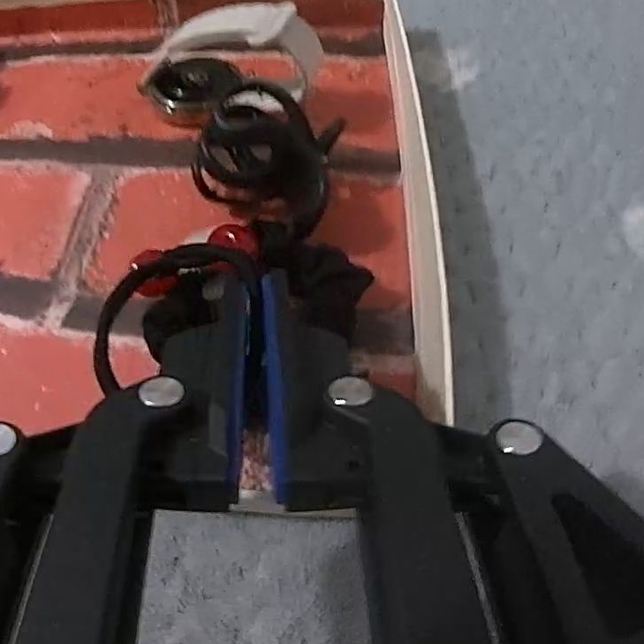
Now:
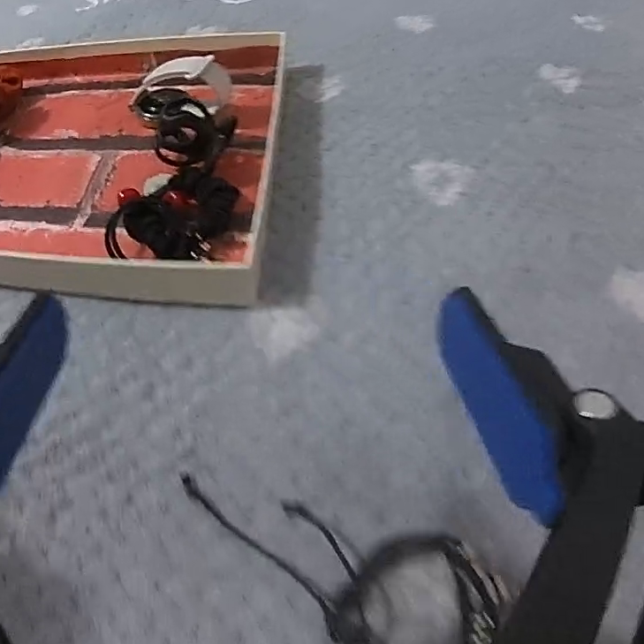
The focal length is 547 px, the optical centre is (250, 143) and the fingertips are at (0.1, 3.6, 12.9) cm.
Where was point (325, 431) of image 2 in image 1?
out of view
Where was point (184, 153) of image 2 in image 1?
[252, 187]
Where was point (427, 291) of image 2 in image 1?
out of view
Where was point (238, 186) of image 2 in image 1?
[360, 257]
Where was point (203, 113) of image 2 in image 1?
[282, 107]
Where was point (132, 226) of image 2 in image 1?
[164, 344]
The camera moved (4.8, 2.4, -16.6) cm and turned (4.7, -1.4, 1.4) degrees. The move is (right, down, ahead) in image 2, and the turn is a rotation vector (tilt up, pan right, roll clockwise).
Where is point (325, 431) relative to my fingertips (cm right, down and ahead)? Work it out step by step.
Same point in image 1: out of view, so can't triangulate
Depth by eye ≈ 21.3 cm
Right of the camera ≈ 3.3 cm
Down from the camera ≈ 12.6 cm
From the fingertips = (right, down, depth) − fingertips = (3.3, 12.6, 21.3) − (0.1, 3.6, 12.9) = (3.2, 9.0, 8.4) cm
Would closing now pinch that exact spot? no
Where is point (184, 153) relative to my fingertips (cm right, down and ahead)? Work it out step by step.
Same point in image 1: (252, 187)
Lens distortion: small
Corrected for the turn = (252, 187) rotated by (-4.7, 1.4, -1.4) degrees = (267, 232)
Shift in x = 267 − 184 = 83 px
Pixels from centre = 267 − 250 = 17 px
Depth = (focal length × move right − pixels from centre × move ahead) ÷ shift = (547 × 4.8 − 17 × (-16.6)) ÷ 83 = (2625.6 − (-282.2)) ÷ 83 = 2907.8 ÷ 83 = 35.0 cm
Right of the camera = (x − centre x) × depth ÷ focal length = (184 − 250) × 35.0 ÷ 547 = -4.2 cm
Down from the camera = (y − centre y) × depth ÷ focal length = (153 − 143) × 35.0 ÷ 547 = 0.6 cm
From the fingertips = (right, down, depth) − fingertips = (-4.2, 0.6, 35.0) − (0.1, 3.6, 12.9) = (-4.3, -3.0, 22.1) cm
Would closing now pinch that exact spot? no
